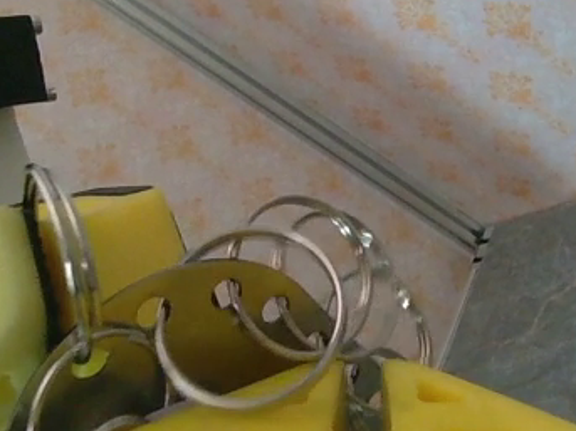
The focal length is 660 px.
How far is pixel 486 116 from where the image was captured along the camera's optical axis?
692mm

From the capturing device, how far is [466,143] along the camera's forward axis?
2.474 feet

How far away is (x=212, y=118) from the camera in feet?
2.749

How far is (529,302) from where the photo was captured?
0.693 meters

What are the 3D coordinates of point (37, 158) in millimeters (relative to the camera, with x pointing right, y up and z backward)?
(-278, 66, -765)

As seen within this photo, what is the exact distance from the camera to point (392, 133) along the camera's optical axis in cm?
81.7

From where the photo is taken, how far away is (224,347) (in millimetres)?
89

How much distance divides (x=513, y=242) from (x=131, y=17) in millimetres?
544

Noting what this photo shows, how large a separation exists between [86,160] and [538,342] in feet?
1.751

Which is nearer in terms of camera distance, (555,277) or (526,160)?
(555,277)

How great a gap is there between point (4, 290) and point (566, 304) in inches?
25.26

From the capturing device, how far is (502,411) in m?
0.074

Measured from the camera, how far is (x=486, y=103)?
26.44 inches

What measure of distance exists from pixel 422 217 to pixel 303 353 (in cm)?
84.0

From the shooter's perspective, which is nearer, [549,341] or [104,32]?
[549,341]

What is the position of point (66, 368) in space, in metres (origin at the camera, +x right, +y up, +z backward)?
(-0.025, -0.017, -0.081)

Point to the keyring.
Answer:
(214, 371)

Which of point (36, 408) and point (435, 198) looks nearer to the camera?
point (36, 408)
